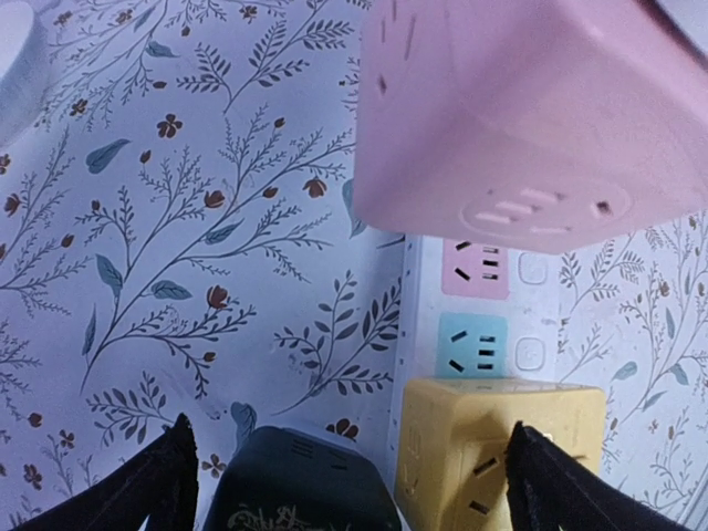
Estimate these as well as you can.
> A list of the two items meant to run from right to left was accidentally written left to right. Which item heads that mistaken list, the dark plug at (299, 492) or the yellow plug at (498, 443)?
the dark plug
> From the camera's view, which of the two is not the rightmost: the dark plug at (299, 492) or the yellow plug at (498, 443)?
the dark plug
